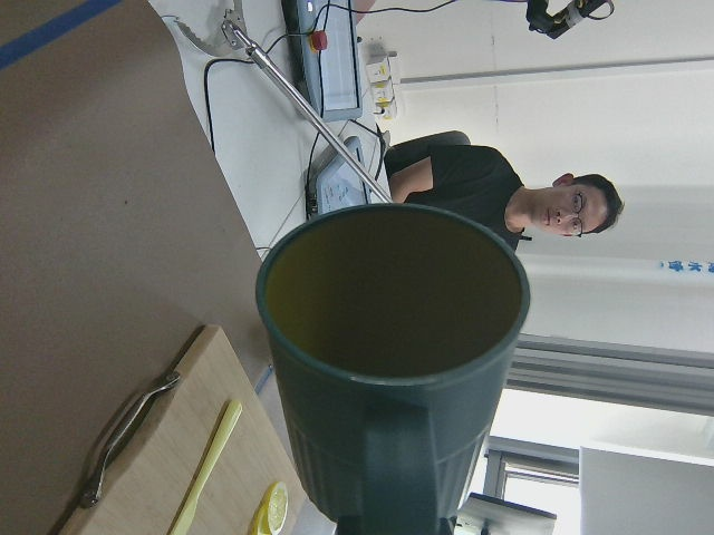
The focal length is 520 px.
Q: Give me the depth of the spot at pixel <118, 227>. [centimeters] Number only.
A: 38.9
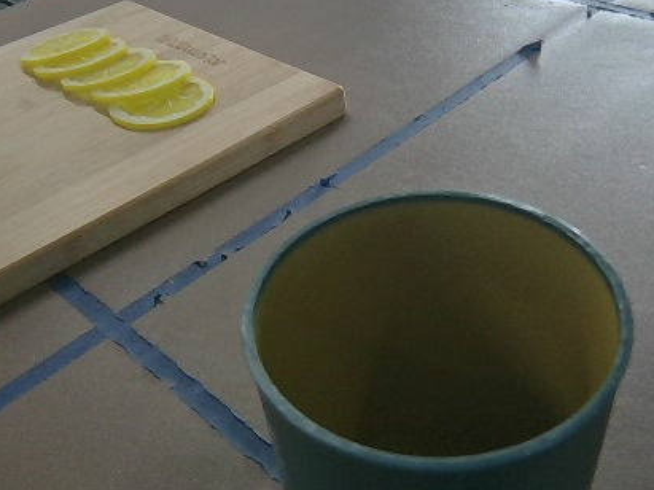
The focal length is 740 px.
Q: Give me the depth of the spot at pixel <296, 471>. [centimeters] Number only.
A: 15.2
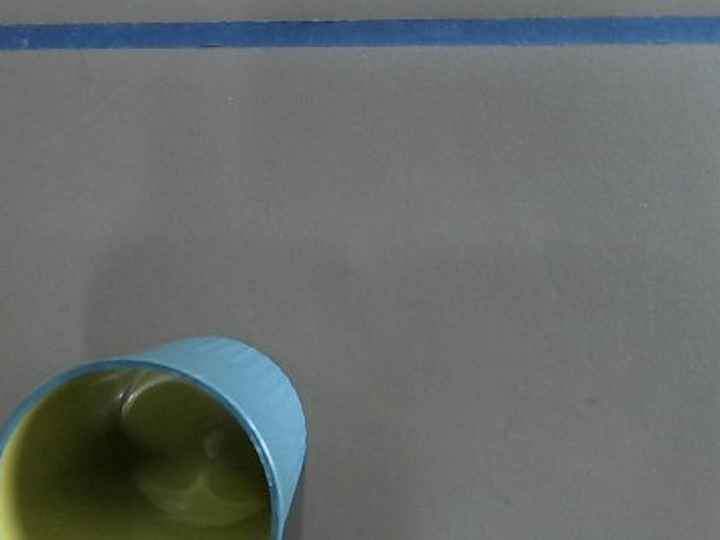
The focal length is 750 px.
Q: Give me the depth of the spot at pixel <12, 321>. [centimeters] Number only.
A: 29.4
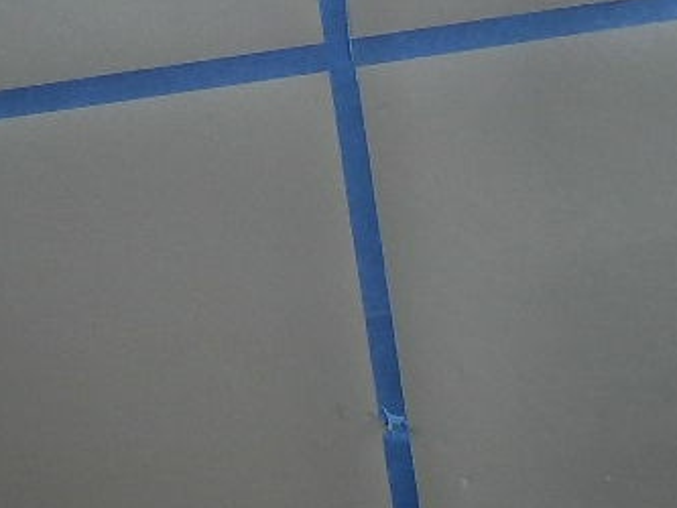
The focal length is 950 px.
Q: Give me the depth of the spot at pixel <297, 55>. [centimeters] Number only.
A: 33.9
